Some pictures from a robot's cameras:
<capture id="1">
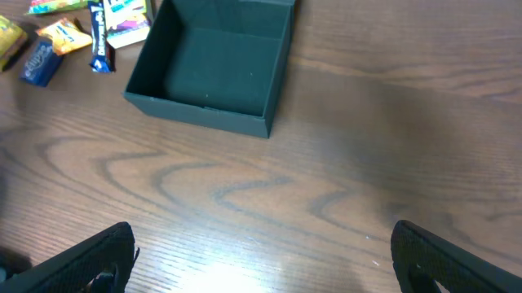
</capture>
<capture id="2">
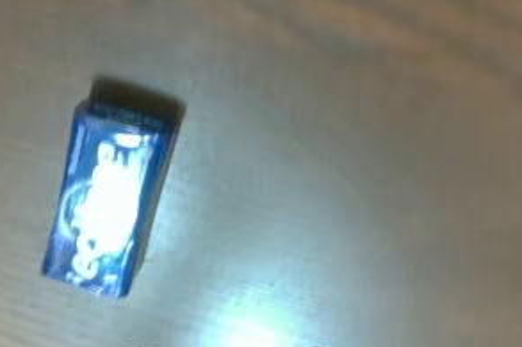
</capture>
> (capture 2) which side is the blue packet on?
Left.
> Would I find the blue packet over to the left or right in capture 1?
Left.
